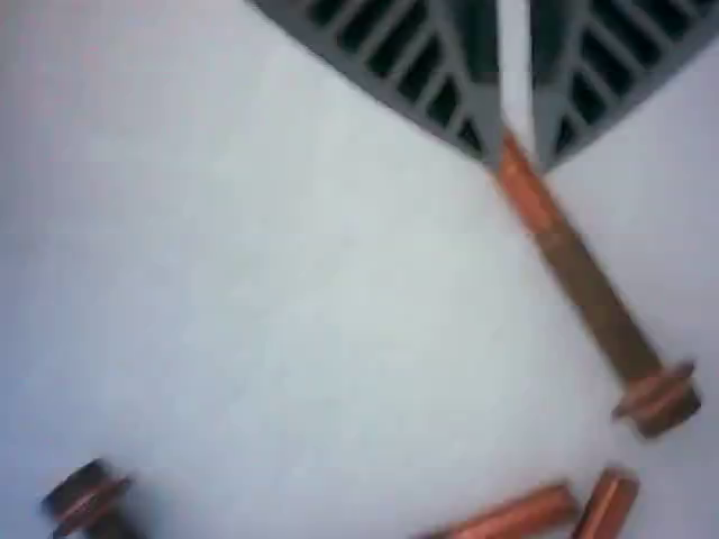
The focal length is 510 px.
How far is the point at (501, 509) from where the picture was taken?
Answer:
24.6cm
How far is the point at (115, 401) from where the picture was taken?
Answer:
25.0cm
How far is the point at (406, 207) from where the picture was taken?
Answer:
25.5cm
How far is the point at (212, 484) from where the picture was taken?
Answer:
24.9cm
How far is the point at (671, 174) from where the picture was taken?
Answer:
25.6cm
How far is the point at (331, 512) from where the picture was taken?
Answer:
24.8cm
Range to the point at (713, 246)?
Answer:
25.4cm
